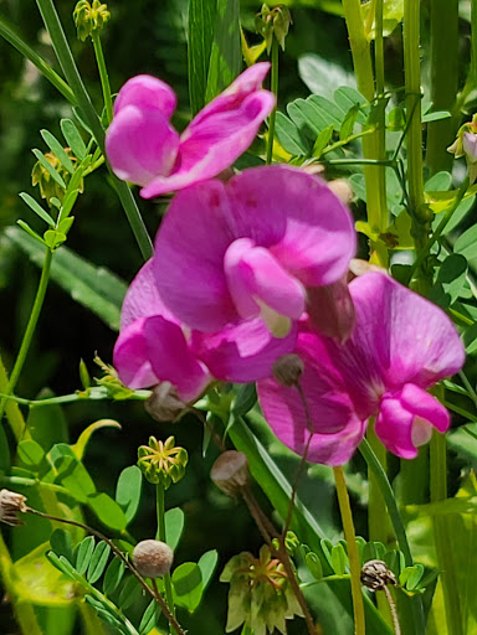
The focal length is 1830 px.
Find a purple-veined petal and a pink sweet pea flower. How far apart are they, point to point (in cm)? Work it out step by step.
Purple-veined petal: at (196, 257), depth: about 23.0 cm
Pink sweet pea flower: at (368, 377), depth: about 25.0 cm
Offset in the image plane: about 2.8 cm
Depth offset = 25.0 - 23.0 = 2.0 cm
Distance = sqrt(offset in the image plane^2 + depth offset^2) = sqrt(2.8^2 + 2.0^2) = 3.4 cm
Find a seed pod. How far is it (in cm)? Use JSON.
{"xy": [153, 558], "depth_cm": 26.5}
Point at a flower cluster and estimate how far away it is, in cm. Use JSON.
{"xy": [270, 284], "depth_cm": 22.4}
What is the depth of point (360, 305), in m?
0.244
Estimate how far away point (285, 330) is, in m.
0.232
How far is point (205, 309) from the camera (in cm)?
23.1
